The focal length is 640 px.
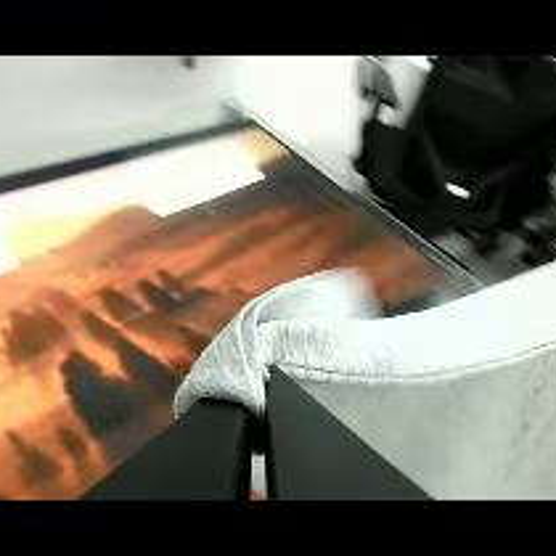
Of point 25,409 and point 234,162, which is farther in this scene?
point 234,162

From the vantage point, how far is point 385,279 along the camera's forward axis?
3.939ft

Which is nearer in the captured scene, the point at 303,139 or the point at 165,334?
the point at 165,334

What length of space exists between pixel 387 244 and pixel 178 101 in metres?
0.560

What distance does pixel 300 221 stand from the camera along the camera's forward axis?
1244 millimetres

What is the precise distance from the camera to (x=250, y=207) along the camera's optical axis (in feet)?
4.001

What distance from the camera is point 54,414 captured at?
2.529 ft

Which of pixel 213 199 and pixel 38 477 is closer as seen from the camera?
pixel 38 477

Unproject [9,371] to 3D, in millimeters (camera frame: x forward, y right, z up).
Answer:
(791, -340, -119)

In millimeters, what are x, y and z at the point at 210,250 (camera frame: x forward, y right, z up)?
(1090, -116, 48)

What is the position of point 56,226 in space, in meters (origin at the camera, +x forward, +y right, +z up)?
(1.000, -0.351, 0.082)

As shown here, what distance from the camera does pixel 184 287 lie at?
1003 millimetres

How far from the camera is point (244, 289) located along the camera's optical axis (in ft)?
3.429

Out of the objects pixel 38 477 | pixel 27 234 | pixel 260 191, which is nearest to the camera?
pixel 38 477

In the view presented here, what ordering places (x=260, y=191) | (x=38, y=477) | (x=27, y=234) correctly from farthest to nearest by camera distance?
(x=260, y=191) → (x=27, y=234) → (x=38, y=477)

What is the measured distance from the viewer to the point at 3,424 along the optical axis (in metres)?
0.739

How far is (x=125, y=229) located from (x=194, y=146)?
33.3 cm

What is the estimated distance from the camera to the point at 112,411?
31.42 inches

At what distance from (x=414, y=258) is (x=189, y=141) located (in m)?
0.520

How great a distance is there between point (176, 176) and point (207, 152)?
0.133m

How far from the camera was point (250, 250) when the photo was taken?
1127 mm

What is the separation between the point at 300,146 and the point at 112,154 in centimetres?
45.7

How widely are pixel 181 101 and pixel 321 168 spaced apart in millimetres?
345
